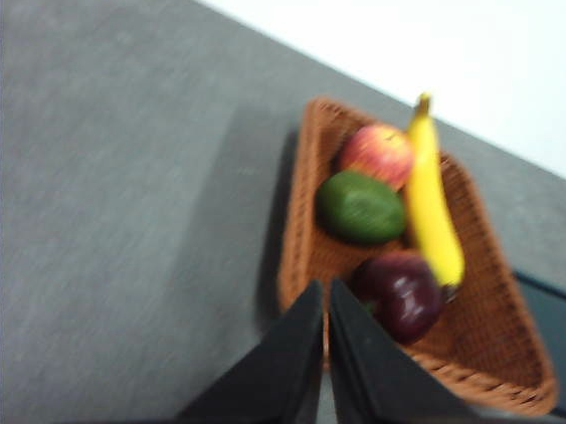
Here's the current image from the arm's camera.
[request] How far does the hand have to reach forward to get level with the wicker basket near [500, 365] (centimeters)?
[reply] 15.2
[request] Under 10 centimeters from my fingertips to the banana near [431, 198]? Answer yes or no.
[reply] No.
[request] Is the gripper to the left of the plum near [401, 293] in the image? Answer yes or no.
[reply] Yes.
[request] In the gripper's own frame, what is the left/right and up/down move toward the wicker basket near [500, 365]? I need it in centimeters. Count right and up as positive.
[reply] [12.1, -16.2]
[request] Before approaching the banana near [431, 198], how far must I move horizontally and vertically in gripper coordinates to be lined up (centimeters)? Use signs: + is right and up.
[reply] [9.8, -9.2]
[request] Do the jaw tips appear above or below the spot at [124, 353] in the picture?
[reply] Above.
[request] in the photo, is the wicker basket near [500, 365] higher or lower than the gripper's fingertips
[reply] Lower.
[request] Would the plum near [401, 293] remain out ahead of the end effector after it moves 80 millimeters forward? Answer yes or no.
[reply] Yes.
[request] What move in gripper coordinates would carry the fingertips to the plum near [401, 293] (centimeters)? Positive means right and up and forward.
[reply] [4.8, -9.9, 14.6]
